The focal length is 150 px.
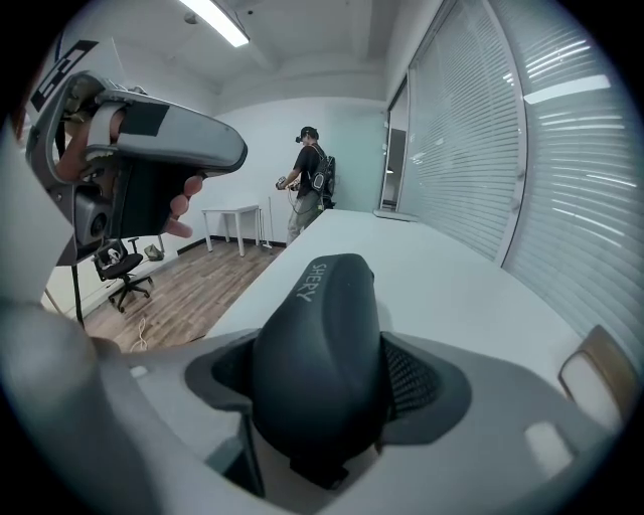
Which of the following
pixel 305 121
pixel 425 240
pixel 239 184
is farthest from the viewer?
pixel 239 184

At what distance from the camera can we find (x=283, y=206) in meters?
2.529

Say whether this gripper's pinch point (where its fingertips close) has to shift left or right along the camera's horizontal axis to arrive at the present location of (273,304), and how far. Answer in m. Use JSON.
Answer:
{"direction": "left", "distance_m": 0.050}

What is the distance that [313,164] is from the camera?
1.476m

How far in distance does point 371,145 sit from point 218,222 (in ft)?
10.414

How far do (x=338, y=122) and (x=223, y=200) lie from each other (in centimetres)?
250.9

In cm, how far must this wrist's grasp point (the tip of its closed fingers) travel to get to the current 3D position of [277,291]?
9.4

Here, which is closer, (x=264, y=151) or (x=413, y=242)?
(x=413, y=242)

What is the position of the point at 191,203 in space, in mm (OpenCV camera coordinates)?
(-2701, -1093, 2432)

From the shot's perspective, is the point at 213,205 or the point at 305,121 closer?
the point at 305,121

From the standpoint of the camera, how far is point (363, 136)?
73.77 inches

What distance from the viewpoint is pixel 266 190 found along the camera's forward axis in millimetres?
2440

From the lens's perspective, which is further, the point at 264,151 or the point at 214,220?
the point at 214,220

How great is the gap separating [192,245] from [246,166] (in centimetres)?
188.9

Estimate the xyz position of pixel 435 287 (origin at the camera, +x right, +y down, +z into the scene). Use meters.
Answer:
(0.180, 0.049, 0.212)

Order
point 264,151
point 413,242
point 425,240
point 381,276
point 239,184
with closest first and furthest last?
point 381,276 < point 413,242 < point 425,240 < point 264,151 < point 239,184

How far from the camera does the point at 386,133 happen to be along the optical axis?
5.866 feet

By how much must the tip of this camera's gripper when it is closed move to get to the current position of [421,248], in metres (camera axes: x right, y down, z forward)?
(0.277, -0.076, 0.274)

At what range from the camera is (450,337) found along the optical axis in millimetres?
124

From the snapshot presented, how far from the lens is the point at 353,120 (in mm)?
1788

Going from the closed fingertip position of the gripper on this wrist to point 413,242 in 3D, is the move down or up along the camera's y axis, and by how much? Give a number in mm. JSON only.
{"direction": "up", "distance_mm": 96}

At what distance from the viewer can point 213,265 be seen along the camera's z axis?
198.5cm

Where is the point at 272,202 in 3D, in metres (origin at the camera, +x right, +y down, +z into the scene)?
(-0.914, -0.962, 2.523)

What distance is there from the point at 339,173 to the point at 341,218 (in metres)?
1.857

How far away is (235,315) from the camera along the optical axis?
0.458 feet

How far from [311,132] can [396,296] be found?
1980mm

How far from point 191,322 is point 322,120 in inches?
118.56
